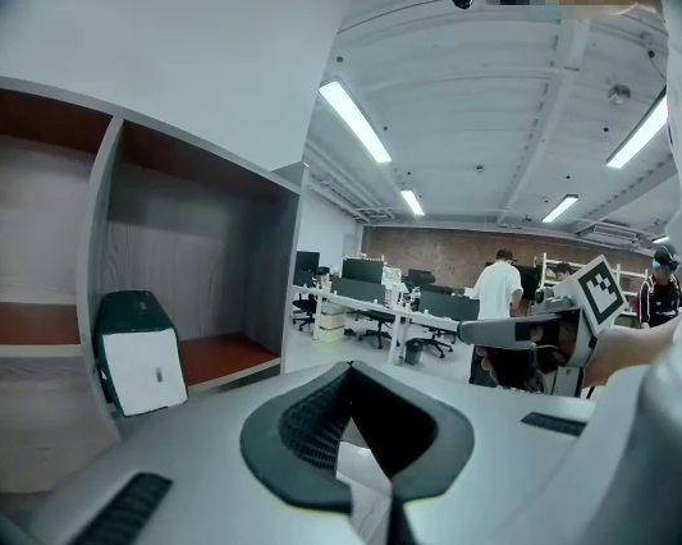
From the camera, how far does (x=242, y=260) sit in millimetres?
356

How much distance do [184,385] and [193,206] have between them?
265 millimetres

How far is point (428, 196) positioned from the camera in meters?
3.680

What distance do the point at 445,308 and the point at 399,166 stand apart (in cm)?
231.2

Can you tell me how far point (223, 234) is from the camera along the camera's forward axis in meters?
0.317

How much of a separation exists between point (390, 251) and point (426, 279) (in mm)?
1627

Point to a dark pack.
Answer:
(137, 353)

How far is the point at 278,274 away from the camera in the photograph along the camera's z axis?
0.314 meters

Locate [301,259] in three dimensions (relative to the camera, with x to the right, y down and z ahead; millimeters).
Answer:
(-669, -227, 3207)

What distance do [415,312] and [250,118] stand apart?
2.167m

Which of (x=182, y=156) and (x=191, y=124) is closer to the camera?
(x=182, y=156)

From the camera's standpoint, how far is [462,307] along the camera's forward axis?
1851mm

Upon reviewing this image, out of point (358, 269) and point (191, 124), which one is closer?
point (191, 124)

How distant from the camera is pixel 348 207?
452.2cm

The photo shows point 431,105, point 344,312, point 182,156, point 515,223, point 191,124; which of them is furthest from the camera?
point 515,223

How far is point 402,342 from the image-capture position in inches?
104.45

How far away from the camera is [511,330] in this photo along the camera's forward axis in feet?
0.448

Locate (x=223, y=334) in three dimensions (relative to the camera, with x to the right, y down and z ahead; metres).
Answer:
(-0.229, 0.121, 0.335)
